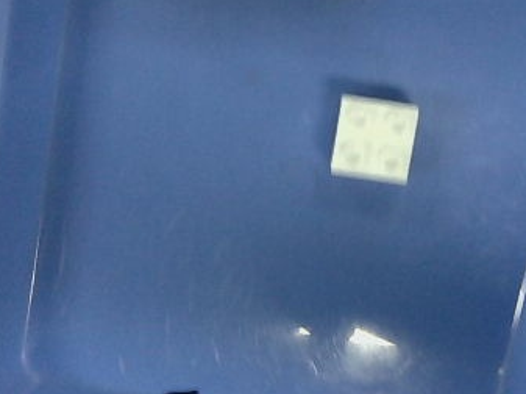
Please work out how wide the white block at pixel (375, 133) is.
1.3 in
